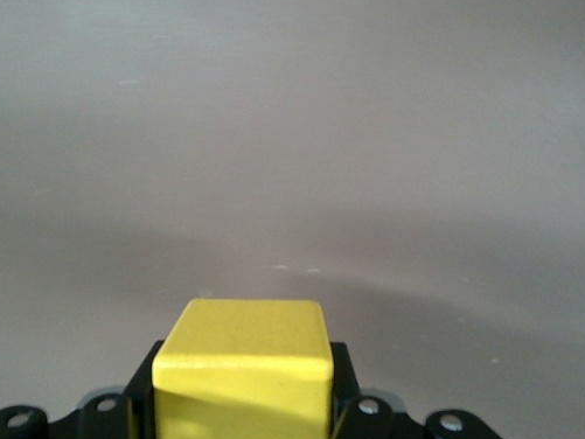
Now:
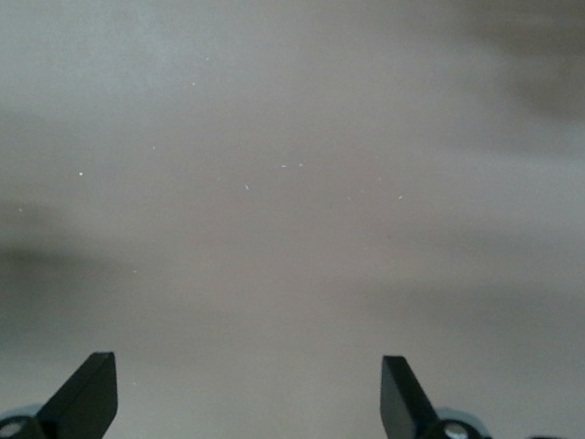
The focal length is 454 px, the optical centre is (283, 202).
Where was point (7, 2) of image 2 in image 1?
out of view
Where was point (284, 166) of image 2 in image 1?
[282, 266]
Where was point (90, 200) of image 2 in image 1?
out of view
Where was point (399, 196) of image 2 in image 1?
[495, 359]
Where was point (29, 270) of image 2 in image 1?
out of view
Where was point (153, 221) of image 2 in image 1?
[24, 320]
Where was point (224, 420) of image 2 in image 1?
out of view
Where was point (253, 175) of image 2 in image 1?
[221, 273]
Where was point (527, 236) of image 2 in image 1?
out of view
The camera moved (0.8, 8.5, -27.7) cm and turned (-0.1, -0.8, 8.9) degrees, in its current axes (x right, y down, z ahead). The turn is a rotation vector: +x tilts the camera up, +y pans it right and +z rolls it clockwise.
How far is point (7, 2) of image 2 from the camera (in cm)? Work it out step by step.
Match in image 1: out of view, so can't triangulate
Depth by eye ~ 55.3 cm
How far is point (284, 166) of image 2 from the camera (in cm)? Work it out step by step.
Match in image 1: (282, 266)
Lens distortion: small
With the camera's turn undone = (282, 266) rotated by (0.1, 0.8, -8.9) degrees = (298, 264)
Shift in y = 264 - 166 = 98 px
Pixels from centre = 264 - 202 = 62 px
Depth = (focal length * move down - pixels from centre * move ahead) / shift = (454 * 8.5 - 62 * (-27.7)) / 98 = (3859 - (-1717.4)) / 98 = 5576.4 / 98 = 56.9 cm
